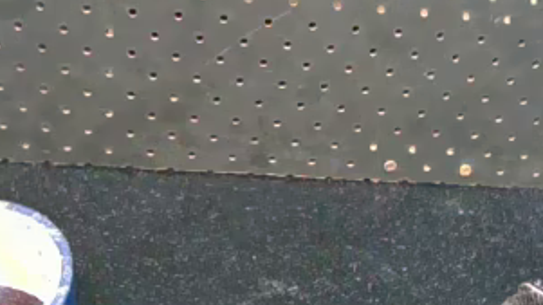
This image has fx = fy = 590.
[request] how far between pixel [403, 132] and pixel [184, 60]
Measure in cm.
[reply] 14.0 cm
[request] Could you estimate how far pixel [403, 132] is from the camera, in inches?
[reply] Roughly 14.5 in from the viewpoint.
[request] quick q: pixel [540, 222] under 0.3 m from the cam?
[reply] No.
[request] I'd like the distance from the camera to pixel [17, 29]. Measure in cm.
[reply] The depth is 32.2 cm.
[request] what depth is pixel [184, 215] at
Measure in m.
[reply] The depth is 0.343 m.
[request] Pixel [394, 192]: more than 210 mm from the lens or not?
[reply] Yes.
